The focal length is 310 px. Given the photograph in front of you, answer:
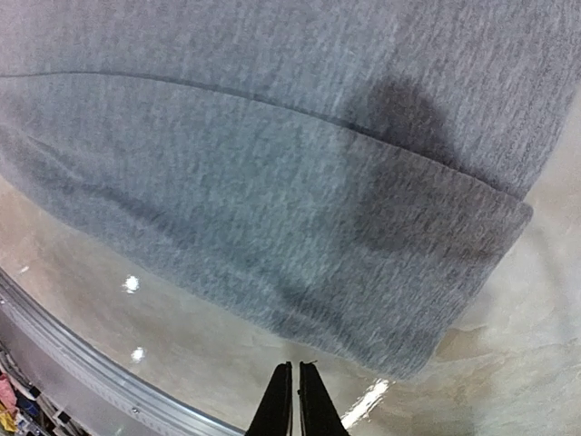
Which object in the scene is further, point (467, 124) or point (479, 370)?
point (479, 370)

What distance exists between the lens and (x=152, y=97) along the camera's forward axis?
0.13m

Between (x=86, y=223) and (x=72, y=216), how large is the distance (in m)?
0.02

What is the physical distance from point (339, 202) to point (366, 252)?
26 millimetres

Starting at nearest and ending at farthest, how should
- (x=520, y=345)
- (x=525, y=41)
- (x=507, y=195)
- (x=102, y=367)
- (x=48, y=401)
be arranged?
(x=525, y=41)
(x=507, y=195)
(x=520, y=345)
(x=102, y=367)
(x=48, y=401)

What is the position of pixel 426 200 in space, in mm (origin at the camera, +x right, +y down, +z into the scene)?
(55, -7, 118)

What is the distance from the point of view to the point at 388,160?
0.379ft

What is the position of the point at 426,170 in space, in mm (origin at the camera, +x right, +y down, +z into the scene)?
(53, -18, 113)

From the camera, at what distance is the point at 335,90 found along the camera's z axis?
0.11 m

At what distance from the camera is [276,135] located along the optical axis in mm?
123

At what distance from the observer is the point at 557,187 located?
3.88 inches

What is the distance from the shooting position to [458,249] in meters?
0.12

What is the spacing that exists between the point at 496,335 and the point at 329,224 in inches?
4.43

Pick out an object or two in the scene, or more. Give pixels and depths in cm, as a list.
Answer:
- metal rail [83,362]: 29.0 cm

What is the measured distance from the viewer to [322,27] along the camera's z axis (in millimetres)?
101

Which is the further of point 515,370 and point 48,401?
point 48,401

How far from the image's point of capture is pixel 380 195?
0.12m

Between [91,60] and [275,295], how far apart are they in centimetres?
16.2
